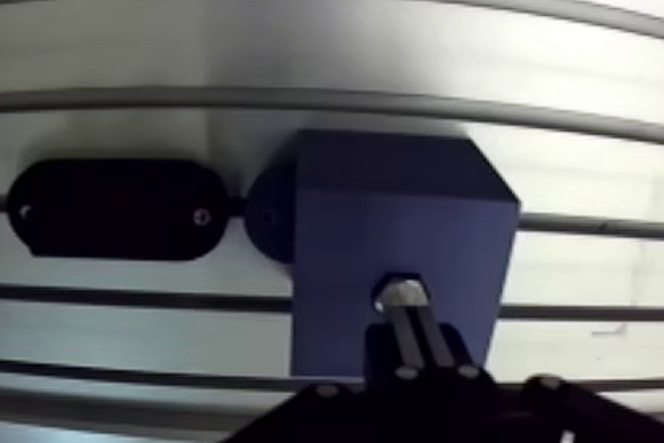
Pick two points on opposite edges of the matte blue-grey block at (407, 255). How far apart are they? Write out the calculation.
True size ≈ 7.3 cm
Edge pixels: (295, 253), (508, 257)
Size in the image = √((508 − 295)² + (257 − 253)²) = 213 px
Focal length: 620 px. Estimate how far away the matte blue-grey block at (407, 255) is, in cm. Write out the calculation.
Distance = focal length × true size ÷ size in the image = 620 × 7.3 ÷ 213 = 21.2 cm
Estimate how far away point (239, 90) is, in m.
0.252
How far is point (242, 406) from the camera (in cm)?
33.0
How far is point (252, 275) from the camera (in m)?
0.289
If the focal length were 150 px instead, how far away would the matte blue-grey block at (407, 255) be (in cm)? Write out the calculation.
Distance = focal length × true size ÷ size in the image = 150 × 7.3 ÷ 213 = 5.1 cm
